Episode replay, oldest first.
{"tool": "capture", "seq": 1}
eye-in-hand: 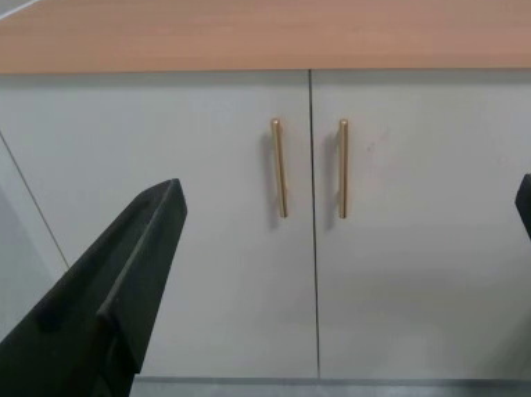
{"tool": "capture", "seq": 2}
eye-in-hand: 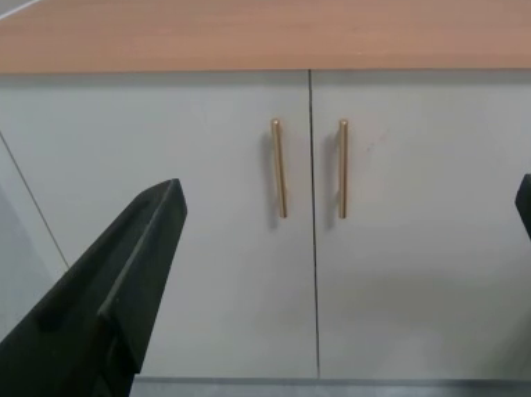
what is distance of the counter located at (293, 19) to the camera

60.4 cm

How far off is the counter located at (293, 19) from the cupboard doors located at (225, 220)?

29.0 cm

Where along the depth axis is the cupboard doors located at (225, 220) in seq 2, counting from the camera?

66.2 cm

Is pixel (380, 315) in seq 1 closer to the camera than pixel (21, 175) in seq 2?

no

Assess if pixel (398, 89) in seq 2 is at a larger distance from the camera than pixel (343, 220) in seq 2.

no

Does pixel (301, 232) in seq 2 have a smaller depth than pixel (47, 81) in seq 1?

no

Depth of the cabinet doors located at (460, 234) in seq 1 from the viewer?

63.2 cm

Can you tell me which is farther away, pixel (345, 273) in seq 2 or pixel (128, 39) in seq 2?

pixel (345, 273) in seq 2

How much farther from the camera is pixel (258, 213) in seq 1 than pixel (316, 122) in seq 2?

10.1 cm

